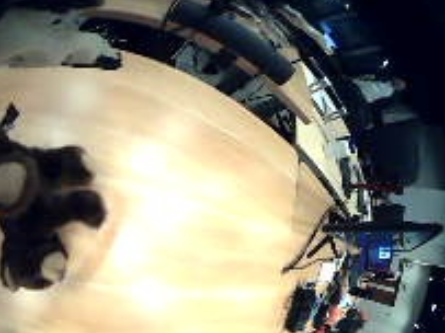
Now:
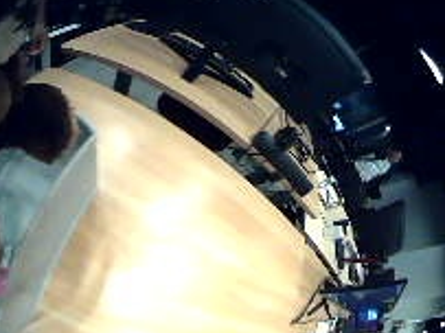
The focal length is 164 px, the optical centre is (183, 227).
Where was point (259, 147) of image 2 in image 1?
[179, 16]
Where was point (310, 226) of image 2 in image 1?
[304, 136]
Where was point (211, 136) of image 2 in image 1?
[150, 45]
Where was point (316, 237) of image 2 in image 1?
[314, 153]
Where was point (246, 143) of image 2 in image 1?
[157, 17]
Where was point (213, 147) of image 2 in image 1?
[157, 57]
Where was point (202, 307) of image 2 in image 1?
[109, 277]
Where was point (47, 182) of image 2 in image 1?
out of view
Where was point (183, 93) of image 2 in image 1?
out of view
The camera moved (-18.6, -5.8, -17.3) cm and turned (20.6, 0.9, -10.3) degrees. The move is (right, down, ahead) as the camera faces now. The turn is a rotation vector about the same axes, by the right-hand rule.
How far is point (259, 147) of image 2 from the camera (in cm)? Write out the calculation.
Same point in image 1: (179, 16)
Lens distortion: too large to triangulate
Depth by eye ≈ 45.3 cm
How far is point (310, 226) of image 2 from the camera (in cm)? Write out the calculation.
Same point in image 1: (304, 136)
Lens distortion: too large to triangulate
Depth by eye ≈ 75.2 cm
